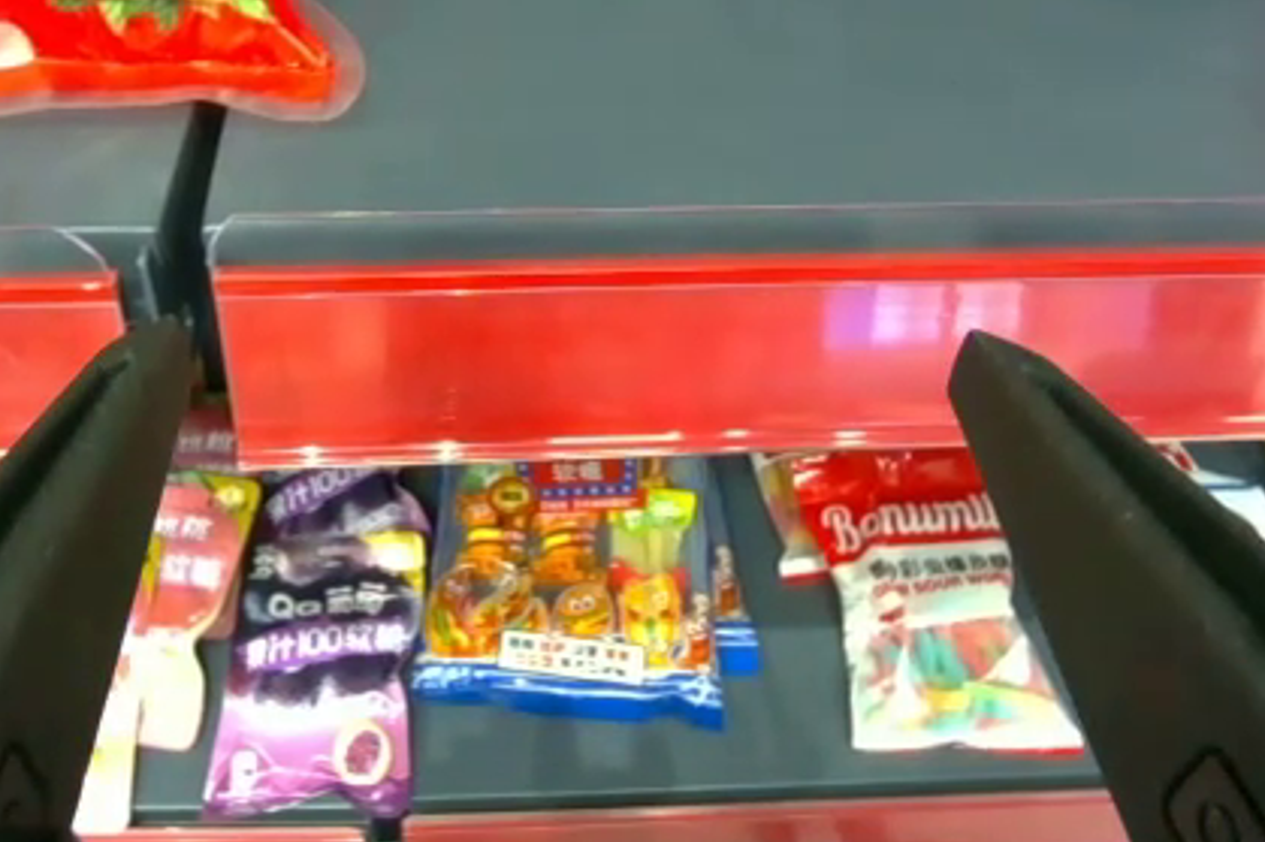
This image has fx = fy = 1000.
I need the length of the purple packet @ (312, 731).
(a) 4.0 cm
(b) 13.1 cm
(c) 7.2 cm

(b)

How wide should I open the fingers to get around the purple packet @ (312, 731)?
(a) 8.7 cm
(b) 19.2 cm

(a)

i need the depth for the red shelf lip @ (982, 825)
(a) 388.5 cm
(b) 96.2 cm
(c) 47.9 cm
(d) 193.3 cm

(c)

